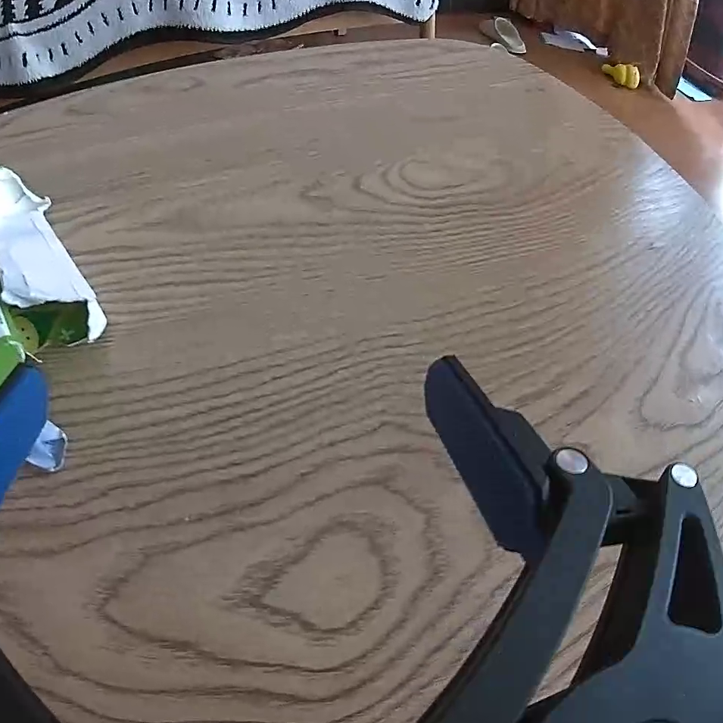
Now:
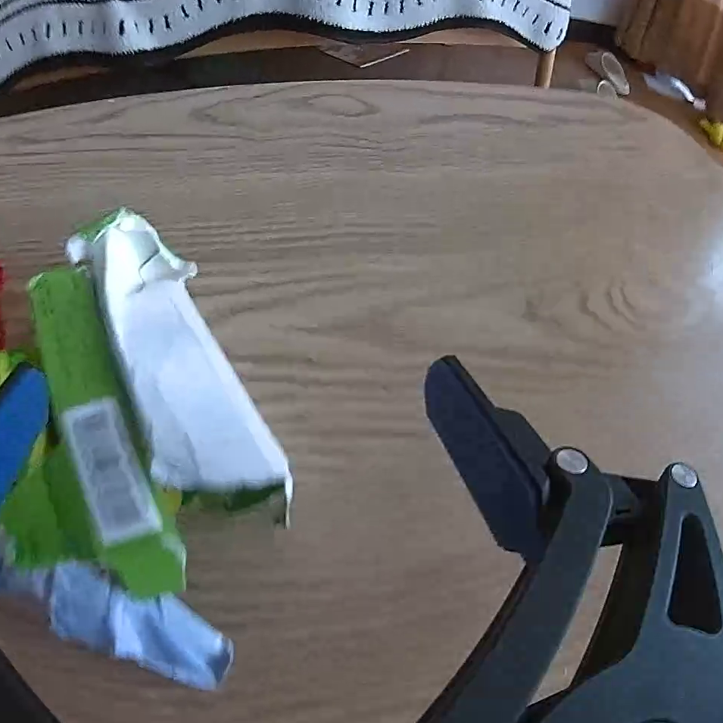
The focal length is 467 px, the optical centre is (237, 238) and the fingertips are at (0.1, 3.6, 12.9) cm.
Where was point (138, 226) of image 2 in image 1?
[7, 175]
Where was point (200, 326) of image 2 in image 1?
[46, 229]
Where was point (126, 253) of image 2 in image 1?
[1, 193]
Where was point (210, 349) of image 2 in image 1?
[51, 239]
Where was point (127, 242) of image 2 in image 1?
[2, 187]
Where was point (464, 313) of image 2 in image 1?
[248, 202]
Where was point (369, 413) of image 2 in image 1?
[167, 272]
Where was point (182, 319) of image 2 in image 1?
[35, 227]
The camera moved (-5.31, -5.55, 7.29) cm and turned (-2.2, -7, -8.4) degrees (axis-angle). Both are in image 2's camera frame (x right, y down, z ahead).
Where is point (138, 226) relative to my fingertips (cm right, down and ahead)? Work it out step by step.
Same point in image 1: (7, 175)
Lens distortion: too large to triangulate
Estimated depth ≈ 17.2 cm
Right of the camera = (x − centre x) × depth ÷ focal length = (138 − 237) × 17.2 ÷ 467 = -3.6 cm
Down from the camera = (y − centre y) × depth ÷ focal length = (226 − 238) × 17.2 ÷ 467 = -0.4 cm
From the fingertips = (right, down, depth) − fingertips = (-3.6, -0.4, 17.2) − (0.1, 3.6, 12.9) = (-3.7, -4.0, 4.3) cm
Is that point where the fingertips would close? no
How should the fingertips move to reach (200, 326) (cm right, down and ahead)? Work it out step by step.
Same point in image 1: (46, 229)
Lens distortion: small
Corrected for the turn = (46, 229) rotated by (2.2, 7, 8.4) degrees = (114, 189)
Shift in y = 189 − 326 = -137 px
Pixels from centre = 189 − 238 = -49 px
Depth = (focal length × move down − pixels from centre × move ahead) ÷ shift = (467 × (-5.55) − (-49) × 7.29) ÷ (-137) = (-2591.85 − (-357.21)) ÷ (-137) = -2234.64 ÷ (-137) = 16.3 cm
Right of the camera = (x − centre x) × depth ÷ focal length = (200 − 237) × 16.3 ÷ 467 = -1.3 cm
Down from the camera = (y − centre y) × depth ÷ focal length = (326 − 238) × 16.3 ÷ 467 = 3.1 cm
From the fingertips = (right, down, depth) − fingertips = (-1.3, 3.1, 16.3) − (0.1, 3.6, 12.9) = (-1.4, -0.5, 3.4) cm
Is that point where the fingertips would close? no
